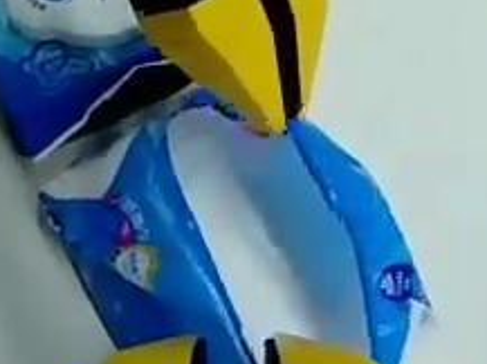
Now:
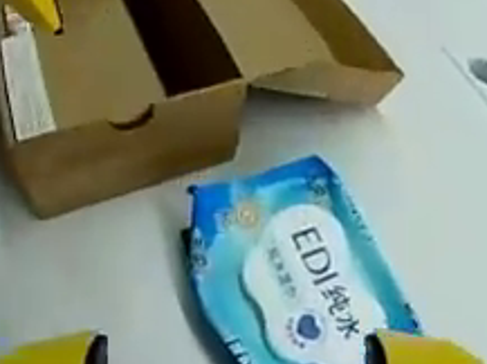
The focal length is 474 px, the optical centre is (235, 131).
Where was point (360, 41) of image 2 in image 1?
out of view
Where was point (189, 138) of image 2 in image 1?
out of view
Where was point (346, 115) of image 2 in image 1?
out of view
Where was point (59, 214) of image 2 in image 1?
out of view
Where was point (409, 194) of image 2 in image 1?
out of view
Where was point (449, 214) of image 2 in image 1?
out of view
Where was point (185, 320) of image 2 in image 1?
out of view
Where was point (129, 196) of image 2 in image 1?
out of view
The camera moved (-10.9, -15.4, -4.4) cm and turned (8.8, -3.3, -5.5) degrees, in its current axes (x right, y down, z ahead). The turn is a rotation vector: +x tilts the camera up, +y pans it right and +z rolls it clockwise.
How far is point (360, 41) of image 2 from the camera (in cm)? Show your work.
Same point in image 1: out of view, so can't triangulate
Estimated depth ≈ 41.3 cm
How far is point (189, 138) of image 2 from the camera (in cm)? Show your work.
Same point in image 1: out of view, so can't triangulate
Estimated depth ≈ 31.4 cm
